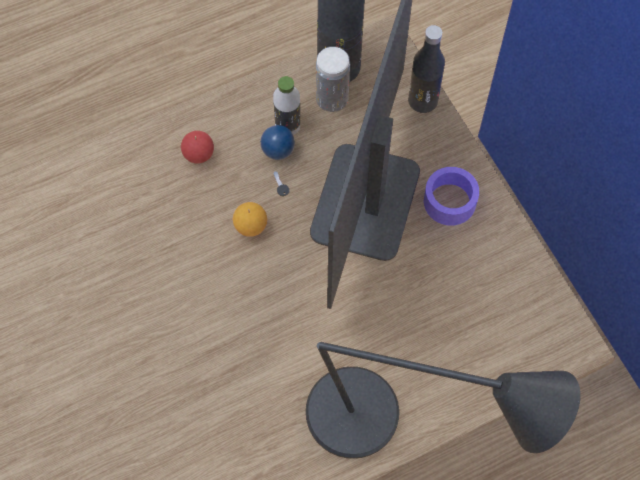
Give me the range from the camera to the bottle at pixel 427,73. Report lengths in m. Answer in a sentence.
Measured from the camera, the bottle at pixel 427,73 is 2.13m away.
Please report the distance between the lens and the jar at pixel 332,79. Report lengths in m. Answer in a sentence.
The camera is separated from the jar at pixel 332,79 by 2.15m.
depth of the monitor at pixel 369,176
Report lengths in m. Answer in a sentence.
Measured from the camera, the monitor at pixel 369,176 is 2.02m away.
the depth at the surface at 333,27 (m)? Answer in a sentence.
The estimated depth of the surface at 333,27 from the camera is 2.11m.
Does the surface at 516,79 lie farther from the camera than the surface at 329,219?
Yep
From where this photo was taken, how far away is the surface at 349,47 (m)? Answer in a sentence.
The surface at 349,47 has a depth from the camera of 2.17m.
is the surface at 323,80 further away than 5.3m from cam
Nope
